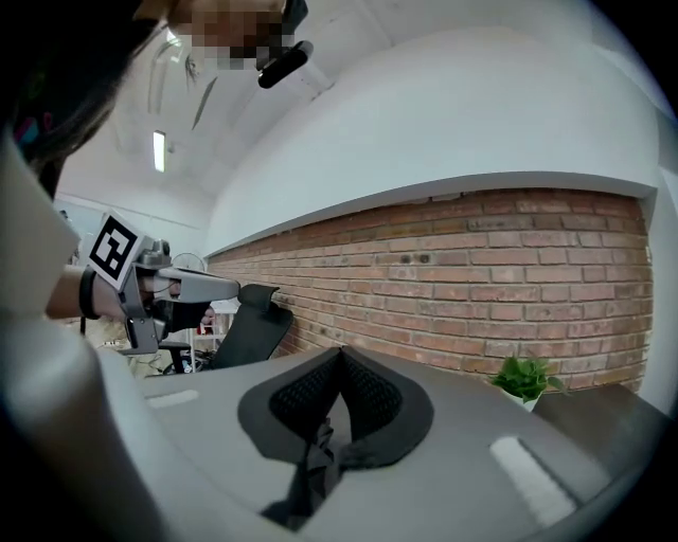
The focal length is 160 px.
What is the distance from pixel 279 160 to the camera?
1163 millimetres

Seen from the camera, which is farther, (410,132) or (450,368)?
(410,132)

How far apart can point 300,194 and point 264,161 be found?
43.03 inches

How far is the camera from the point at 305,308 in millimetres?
863

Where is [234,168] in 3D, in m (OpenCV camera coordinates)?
(-2.073, -1.939, 2.476)

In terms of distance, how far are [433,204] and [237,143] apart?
9.880 feet

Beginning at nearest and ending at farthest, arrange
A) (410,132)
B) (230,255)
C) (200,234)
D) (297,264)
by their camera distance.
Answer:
1. (410,132)
2. (297,264)
3. (230,255)
4. (200,234)

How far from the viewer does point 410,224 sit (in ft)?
1.915

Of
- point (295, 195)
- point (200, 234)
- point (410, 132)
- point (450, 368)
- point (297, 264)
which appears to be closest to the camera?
point (450, 368)

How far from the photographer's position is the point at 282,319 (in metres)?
0.839

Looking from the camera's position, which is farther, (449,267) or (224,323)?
(224,323)

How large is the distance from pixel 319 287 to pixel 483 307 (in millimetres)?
706

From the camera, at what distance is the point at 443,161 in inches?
15.75

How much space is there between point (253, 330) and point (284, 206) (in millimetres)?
775

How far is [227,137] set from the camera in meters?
1.747

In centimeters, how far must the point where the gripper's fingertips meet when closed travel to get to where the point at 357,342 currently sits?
60.0

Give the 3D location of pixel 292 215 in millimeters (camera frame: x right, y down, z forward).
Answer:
(-267, -293, 844)

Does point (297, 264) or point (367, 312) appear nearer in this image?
point (367, 312)

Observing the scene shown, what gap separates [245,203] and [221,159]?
189.1 cm

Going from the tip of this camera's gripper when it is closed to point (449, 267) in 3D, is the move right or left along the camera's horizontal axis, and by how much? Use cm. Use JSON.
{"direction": "right", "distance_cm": 37.4}

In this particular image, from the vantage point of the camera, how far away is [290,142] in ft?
3.661

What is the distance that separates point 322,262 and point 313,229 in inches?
9.03

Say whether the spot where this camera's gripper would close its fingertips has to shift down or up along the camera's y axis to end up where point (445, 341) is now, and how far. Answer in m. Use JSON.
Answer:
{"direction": "down", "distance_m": 0.190}

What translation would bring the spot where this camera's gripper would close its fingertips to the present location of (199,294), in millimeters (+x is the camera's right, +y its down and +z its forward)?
(-157, -22, 42)

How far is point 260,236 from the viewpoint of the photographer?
1.226m

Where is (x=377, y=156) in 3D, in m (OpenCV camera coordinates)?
(0.149, -0.452, 0.558)

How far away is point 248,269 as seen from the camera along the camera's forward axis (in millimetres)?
1466
